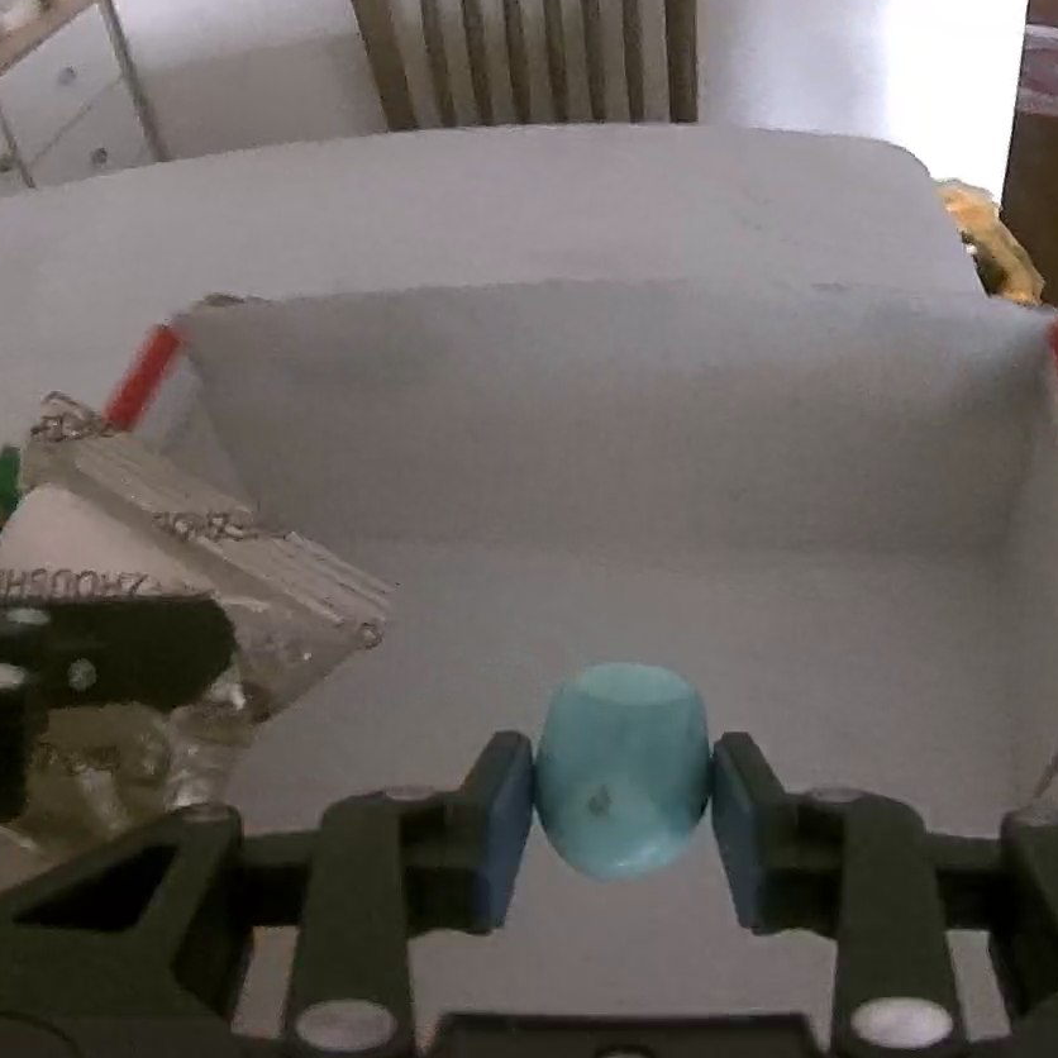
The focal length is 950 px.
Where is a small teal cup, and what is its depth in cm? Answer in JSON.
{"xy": [623, 758], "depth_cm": 13.3}
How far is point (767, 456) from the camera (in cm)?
29.9
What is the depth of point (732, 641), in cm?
31.0
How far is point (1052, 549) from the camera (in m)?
0.244
